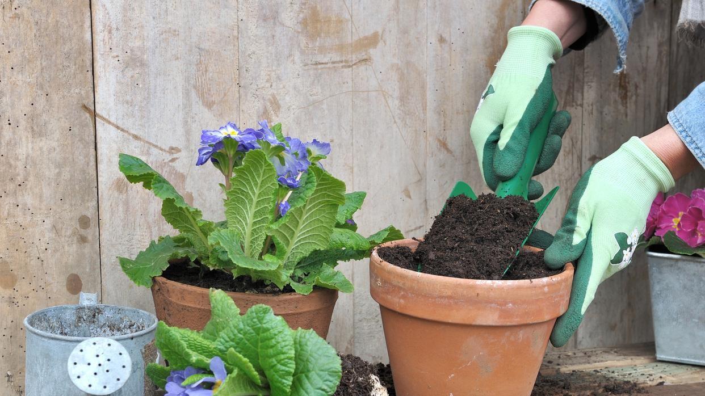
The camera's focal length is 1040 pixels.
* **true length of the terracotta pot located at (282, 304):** 17.7 centimetres
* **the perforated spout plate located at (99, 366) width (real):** 5.5 centimetres
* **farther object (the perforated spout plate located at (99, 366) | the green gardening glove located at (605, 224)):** The green gardening glove
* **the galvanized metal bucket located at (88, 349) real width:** 11.4 centimetres
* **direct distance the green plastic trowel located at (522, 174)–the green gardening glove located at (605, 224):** 12.8 centimetres
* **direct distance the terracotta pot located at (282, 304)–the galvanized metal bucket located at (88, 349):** 19.8 centimetres
